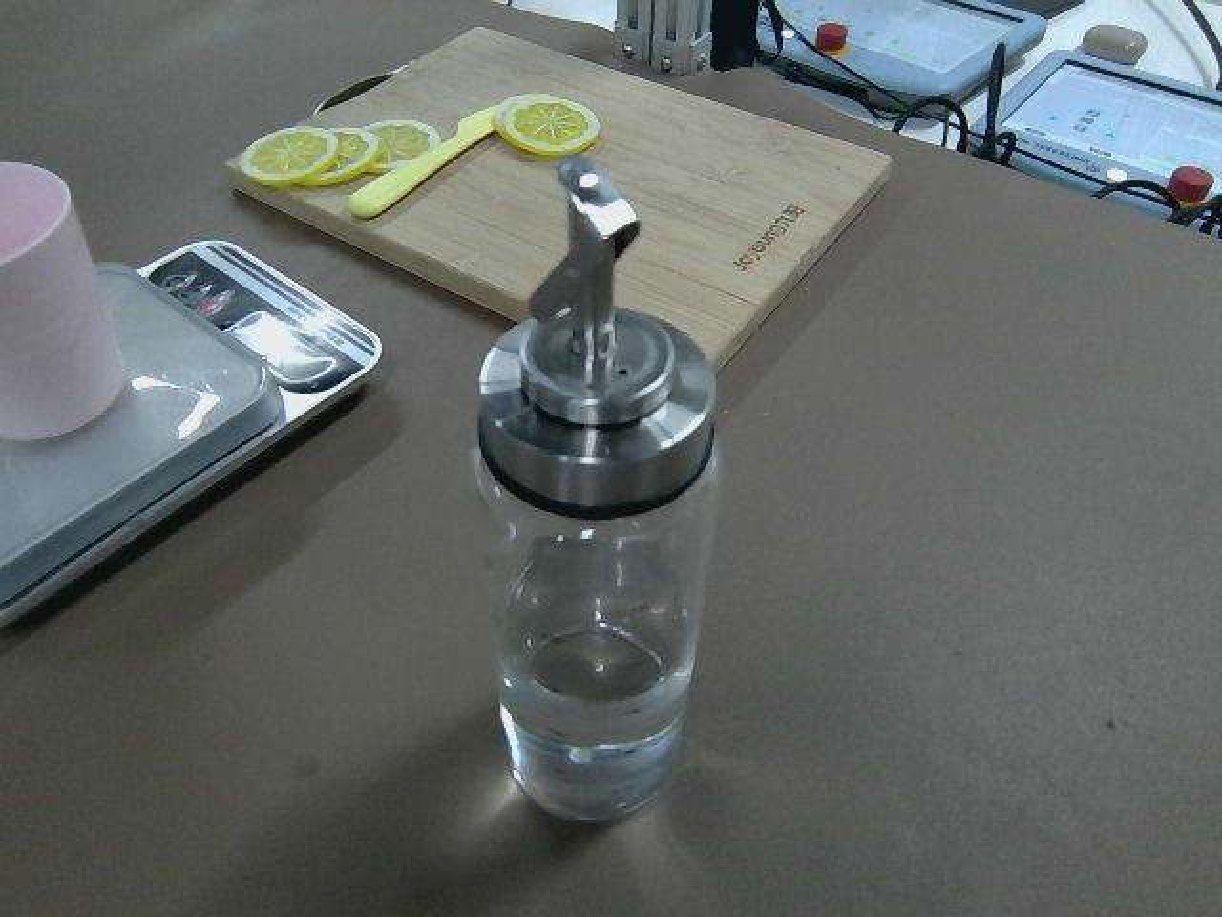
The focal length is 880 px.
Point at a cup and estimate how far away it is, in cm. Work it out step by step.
Pixel: (62, 358)
Opposite edges: (63, 182), (63, 432)
Size in pixels = 432 - 182 = 250 px
Actual size ≈ 9.4 cm
Depth = focal length * actual size / size in pixels = 880 * 9.4 / 250 = 33.1 cm
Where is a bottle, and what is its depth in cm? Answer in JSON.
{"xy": [596, 463], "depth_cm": 17.4}
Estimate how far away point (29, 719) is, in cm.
30.8
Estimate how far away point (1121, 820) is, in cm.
28.8
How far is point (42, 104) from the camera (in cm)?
60.8
